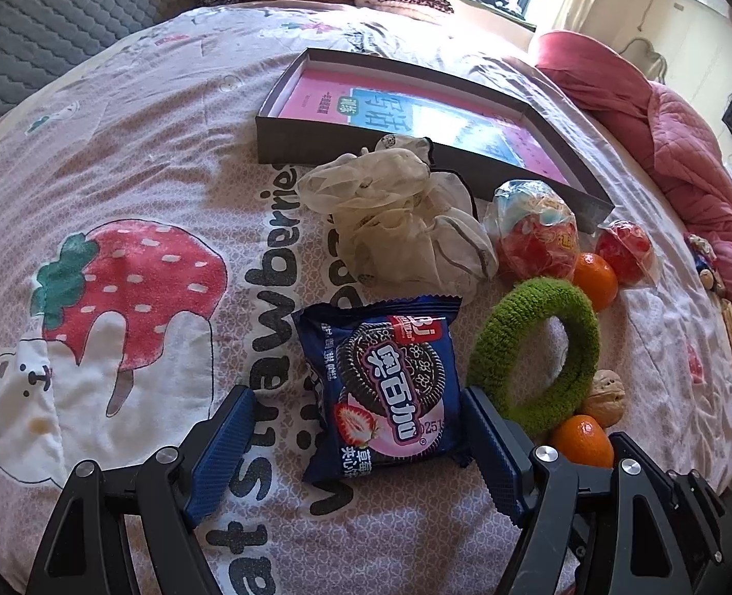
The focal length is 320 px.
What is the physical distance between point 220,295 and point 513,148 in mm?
310

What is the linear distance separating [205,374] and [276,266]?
57mm

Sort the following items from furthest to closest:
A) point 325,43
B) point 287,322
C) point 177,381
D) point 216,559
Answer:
point 325,43 → point 287,322 → point 177,381 → point 216,559

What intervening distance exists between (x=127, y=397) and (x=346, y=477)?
9.3cm

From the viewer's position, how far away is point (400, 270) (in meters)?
0.13

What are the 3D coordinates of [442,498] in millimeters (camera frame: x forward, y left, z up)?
(101, -30, -76)

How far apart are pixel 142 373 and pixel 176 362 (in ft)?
0.06

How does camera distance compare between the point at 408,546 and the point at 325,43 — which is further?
the point at 325,43

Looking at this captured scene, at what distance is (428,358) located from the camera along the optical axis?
0.11 metres

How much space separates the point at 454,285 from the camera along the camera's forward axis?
0.14 meters

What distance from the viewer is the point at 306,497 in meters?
0.10

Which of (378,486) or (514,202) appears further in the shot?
(514,202)

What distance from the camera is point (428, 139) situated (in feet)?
0.48

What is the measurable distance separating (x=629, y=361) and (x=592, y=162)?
0.36m

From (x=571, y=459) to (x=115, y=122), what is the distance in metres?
0.40

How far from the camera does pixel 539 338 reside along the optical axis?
0.15 m

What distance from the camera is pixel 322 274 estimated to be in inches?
5.57

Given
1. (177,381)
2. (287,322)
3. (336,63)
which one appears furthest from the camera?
(336,63)

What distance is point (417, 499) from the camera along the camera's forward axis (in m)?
0.10

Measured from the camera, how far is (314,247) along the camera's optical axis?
148mm

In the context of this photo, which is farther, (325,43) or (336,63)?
(325,43)

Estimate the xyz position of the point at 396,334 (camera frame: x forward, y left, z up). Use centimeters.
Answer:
(11.2, -1.1, -1.3)

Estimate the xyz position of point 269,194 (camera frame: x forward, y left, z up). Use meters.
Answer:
(0.174, 0.056, 0.061)
